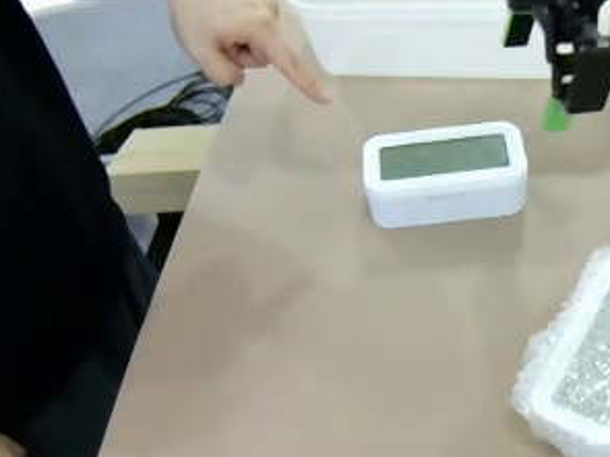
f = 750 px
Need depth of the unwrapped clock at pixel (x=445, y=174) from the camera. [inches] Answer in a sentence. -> The depth of the unwrapped clock at pixel (x=445, y=174) is 24 in.
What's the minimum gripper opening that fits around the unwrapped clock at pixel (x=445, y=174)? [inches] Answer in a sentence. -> A grasp on the unwrapped clock at pixel (x=445, y=174) requires a jaw opening of about 3 in.
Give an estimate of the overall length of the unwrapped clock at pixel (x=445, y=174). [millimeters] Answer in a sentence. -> End to end, the unwrapped clock at pixel (x=445, y=174) spans about 137 mm.
